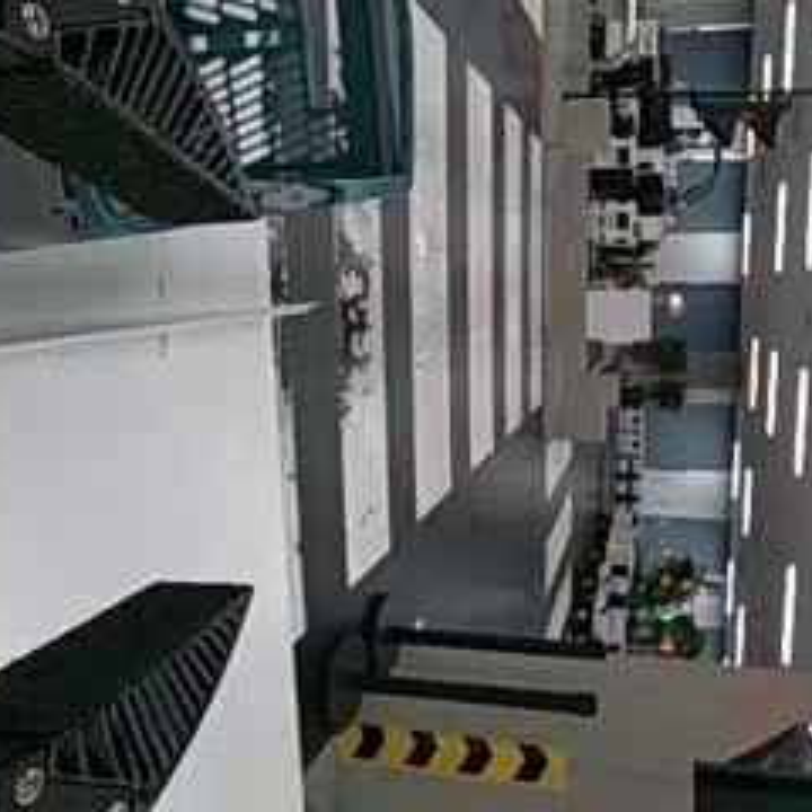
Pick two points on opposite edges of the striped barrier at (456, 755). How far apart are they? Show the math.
True size ≈ 79.5 cm
Endpoints: (336, 741), (565, 769)
Apparent size = √((565 - 336)² + (769 - 741)²) = 231 px
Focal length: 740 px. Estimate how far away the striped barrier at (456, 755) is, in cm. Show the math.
Depth = focal length × true size / apparent size = 740 × 79.5 / 231 = 254.7 cm
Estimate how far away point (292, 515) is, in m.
2.20
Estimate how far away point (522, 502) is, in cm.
582.0
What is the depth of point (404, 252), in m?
3.04
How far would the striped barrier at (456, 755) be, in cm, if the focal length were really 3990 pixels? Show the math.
Depth = focal length × true size / apparent size = 3990 × 79.5 / 231 = 1373.2 cm
